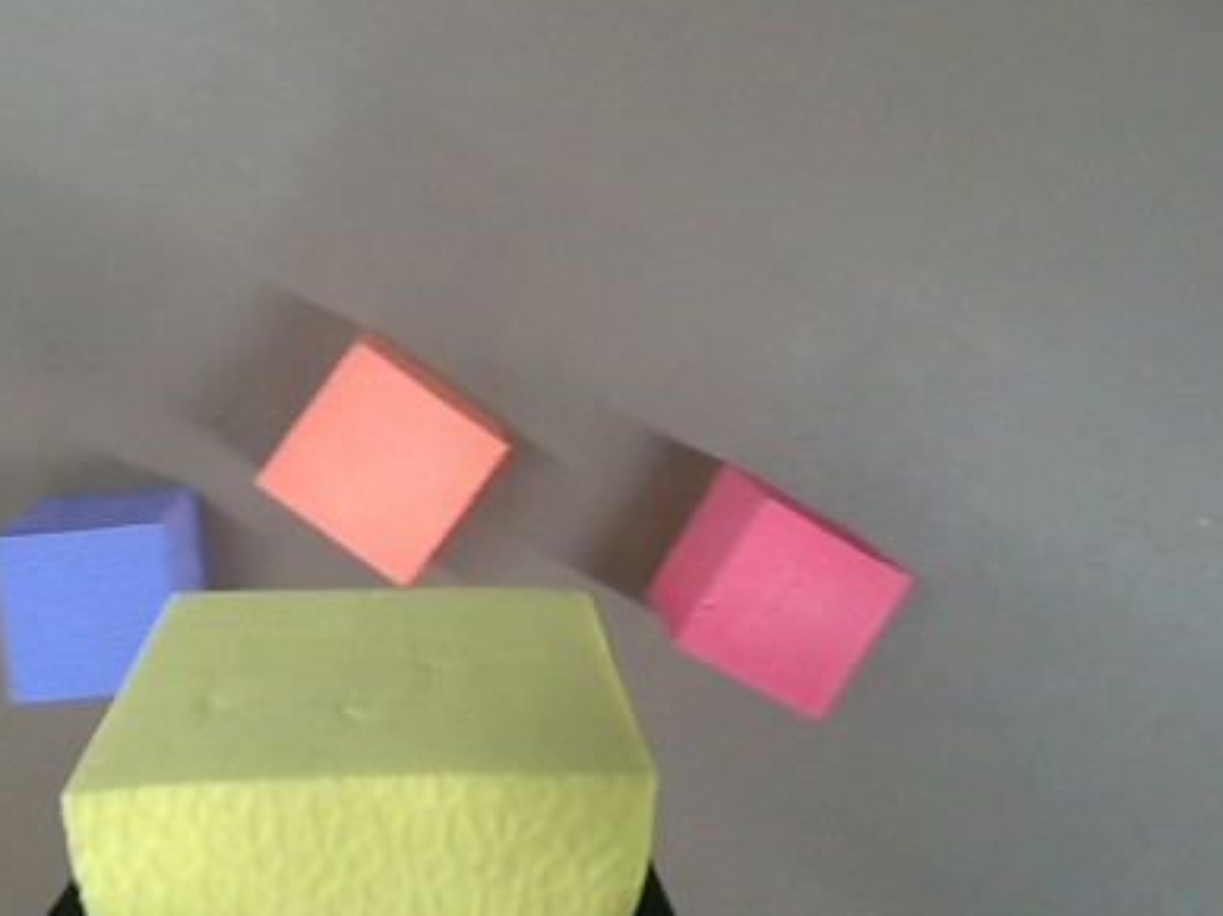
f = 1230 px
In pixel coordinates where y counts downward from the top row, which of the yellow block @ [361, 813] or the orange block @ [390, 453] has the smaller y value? the orange block
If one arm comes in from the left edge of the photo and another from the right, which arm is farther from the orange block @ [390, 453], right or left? right
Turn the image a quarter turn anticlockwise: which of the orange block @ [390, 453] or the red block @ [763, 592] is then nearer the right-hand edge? the red block
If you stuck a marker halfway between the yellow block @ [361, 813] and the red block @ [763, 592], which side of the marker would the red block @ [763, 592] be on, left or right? right
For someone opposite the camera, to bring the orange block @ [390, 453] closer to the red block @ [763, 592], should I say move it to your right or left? left
